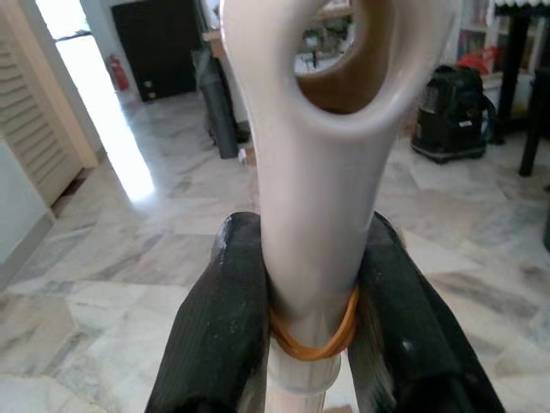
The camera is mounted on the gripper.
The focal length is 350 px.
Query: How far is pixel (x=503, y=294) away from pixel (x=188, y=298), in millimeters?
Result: 1169 mm
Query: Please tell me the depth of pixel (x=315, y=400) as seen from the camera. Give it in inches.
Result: 4.3 in
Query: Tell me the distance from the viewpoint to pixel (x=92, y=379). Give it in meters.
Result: 0.980 m
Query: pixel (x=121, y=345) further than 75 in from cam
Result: no
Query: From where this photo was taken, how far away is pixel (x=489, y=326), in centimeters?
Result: 93.1 cm
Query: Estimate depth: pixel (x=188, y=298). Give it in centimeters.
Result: 6.7 cm
